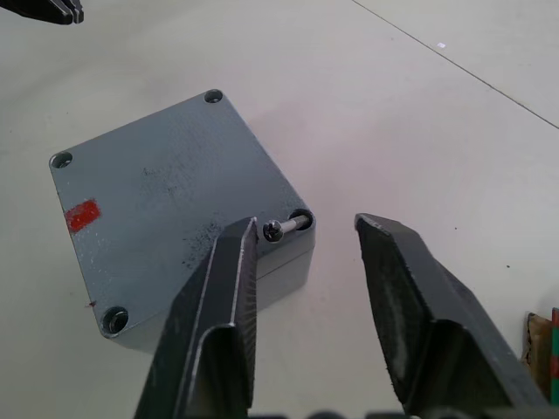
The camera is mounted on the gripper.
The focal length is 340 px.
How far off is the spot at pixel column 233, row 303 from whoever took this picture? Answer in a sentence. It's 0.061 m away.
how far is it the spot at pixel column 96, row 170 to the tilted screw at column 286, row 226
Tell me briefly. approx 0.076 m
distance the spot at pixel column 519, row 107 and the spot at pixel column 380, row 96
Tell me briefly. Roughly 0.087 m in a straight line.
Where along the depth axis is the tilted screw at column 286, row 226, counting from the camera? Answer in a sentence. That's 0.108 m.
